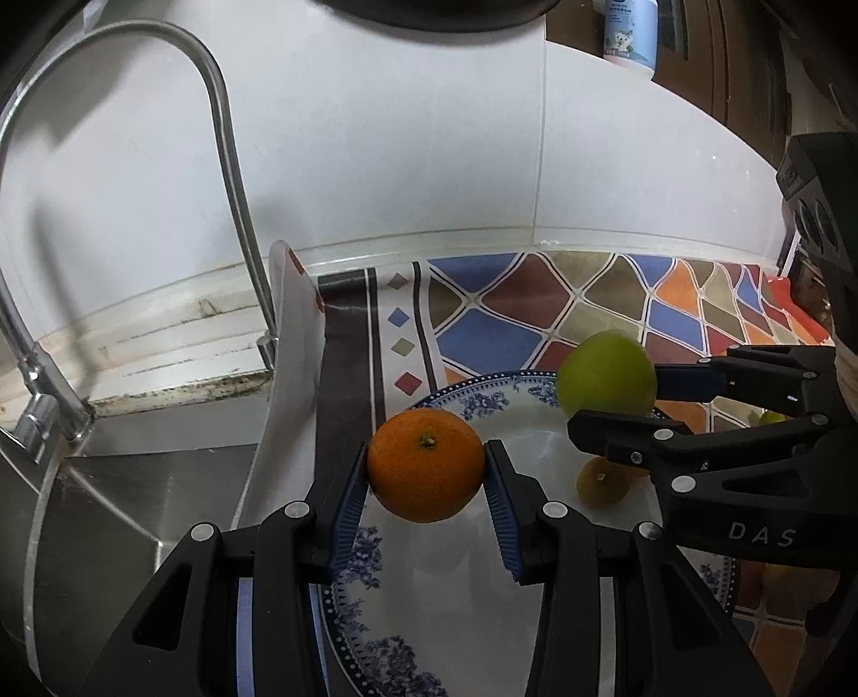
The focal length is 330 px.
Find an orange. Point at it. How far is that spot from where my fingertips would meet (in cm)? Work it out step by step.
Where the fingertips would meet: pixel (424, 450), depth ≈ 13.1 cm
Orange: pixel (425, 464), depth ≈ 9.3 cm
Forward = object depth − fingertip depth = 9.3 − 13.1 = -3.8 cm
Right of the fingertips ≈ 0.0 cm
Down from the fingertips ≈ -0.6 cm
Straight-line distance = √(forward² + right² + down²) = √((-3.8)² + 0.0² + (-0.6)²) = 3.8 cm
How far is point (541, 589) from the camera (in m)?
0.115
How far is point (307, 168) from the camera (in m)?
0.206
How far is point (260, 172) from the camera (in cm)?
19.7
